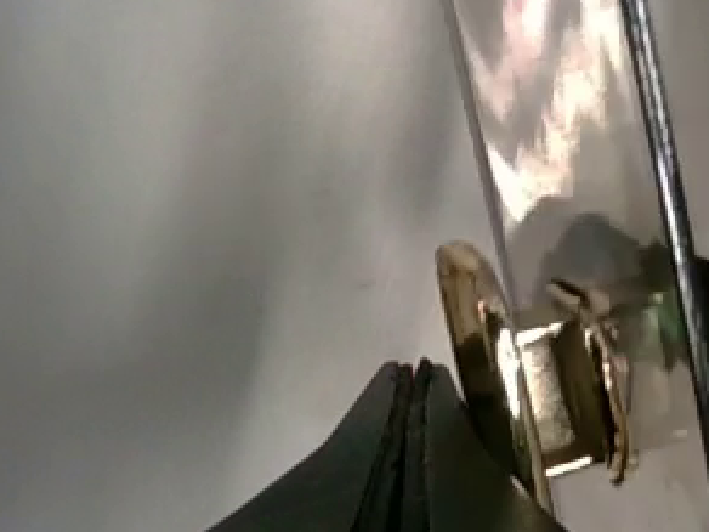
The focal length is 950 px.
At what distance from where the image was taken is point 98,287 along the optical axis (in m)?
0.217

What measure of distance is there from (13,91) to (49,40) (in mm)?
13

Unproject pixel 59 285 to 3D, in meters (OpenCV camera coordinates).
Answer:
(-0.064, 0.004, 0.216)

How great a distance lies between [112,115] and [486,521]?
0.501 feet

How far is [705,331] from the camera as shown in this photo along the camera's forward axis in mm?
131

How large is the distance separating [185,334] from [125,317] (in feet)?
0.045

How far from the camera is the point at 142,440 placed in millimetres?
224

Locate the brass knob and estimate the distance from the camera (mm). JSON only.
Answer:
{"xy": [530, 375], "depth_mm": 126}

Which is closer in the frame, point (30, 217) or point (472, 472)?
point (472, 472)

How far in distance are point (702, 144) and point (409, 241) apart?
3.01 inches

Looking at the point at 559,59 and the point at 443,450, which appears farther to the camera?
the point at 559,59

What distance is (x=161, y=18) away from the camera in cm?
20.9

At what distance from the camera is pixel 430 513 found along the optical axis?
3.37 inches

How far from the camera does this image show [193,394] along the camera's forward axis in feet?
0.733

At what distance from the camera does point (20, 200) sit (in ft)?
0.695

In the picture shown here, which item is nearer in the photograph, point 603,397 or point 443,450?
point 443,450

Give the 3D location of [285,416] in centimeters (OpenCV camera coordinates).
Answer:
(-1.6, 3.6, 22.7)

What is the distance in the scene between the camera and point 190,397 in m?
0.223
